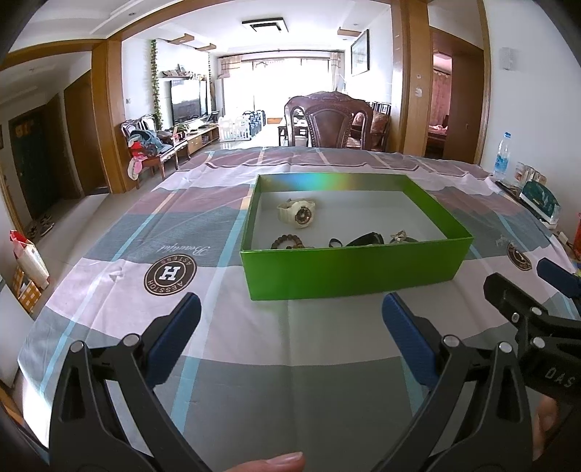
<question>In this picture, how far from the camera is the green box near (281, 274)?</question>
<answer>0.218m.</answer>
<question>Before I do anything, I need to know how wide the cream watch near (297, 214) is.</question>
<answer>0.057m.</answer>
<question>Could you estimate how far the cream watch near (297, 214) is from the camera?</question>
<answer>0.341m.</answer>
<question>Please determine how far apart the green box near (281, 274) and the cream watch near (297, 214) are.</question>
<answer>0.142m.</answer>
